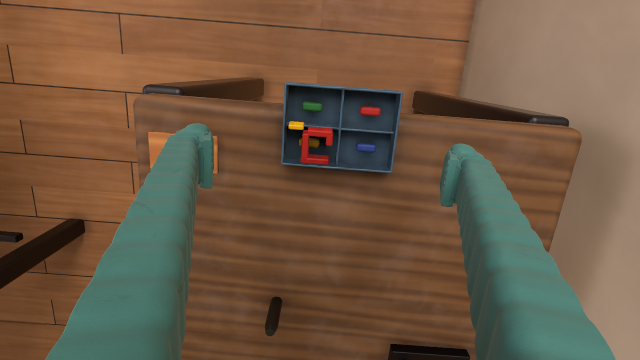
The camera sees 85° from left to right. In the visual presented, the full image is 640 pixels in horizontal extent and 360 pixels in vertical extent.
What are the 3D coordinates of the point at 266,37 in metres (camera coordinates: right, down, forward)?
(-0.169, -0.451, 1.119)

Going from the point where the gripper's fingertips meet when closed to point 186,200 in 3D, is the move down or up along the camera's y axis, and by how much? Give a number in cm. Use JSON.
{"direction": "down", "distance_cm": 2.5}

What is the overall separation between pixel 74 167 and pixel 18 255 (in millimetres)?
341

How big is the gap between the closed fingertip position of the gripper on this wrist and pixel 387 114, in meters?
0.17

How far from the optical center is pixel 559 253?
63.3 centimetres

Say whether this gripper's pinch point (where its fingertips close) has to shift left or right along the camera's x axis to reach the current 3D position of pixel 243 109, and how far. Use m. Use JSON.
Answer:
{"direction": "left", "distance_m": 0.105}

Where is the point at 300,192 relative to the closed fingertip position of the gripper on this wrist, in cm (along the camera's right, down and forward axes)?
(-3.4, 3.3, 17.8)

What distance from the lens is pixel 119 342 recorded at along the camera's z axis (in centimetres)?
7.0

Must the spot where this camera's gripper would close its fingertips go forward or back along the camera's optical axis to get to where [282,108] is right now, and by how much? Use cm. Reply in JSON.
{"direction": "forward", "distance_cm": 15.1}

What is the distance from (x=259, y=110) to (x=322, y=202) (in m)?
0.15

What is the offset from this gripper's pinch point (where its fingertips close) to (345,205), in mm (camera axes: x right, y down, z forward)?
(28, 51, 183)

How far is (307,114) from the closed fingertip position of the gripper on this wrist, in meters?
0.16

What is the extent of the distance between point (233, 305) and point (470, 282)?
1.508 ft

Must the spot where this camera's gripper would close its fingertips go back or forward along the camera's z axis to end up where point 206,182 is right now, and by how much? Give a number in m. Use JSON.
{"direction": "back", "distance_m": 0.037}

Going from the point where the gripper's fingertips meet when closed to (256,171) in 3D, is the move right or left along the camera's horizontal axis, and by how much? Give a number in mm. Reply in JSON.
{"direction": "left", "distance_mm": 92}

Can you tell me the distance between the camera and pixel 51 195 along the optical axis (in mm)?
1287

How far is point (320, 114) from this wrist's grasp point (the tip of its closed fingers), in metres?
0.16

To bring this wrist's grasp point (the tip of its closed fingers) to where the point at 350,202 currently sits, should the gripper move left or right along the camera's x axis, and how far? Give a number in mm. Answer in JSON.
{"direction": "right", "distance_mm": 35}

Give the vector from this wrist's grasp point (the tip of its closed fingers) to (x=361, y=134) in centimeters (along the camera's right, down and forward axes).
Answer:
(4.6, -4.2, 15.0)

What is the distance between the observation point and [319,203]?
0.48 m
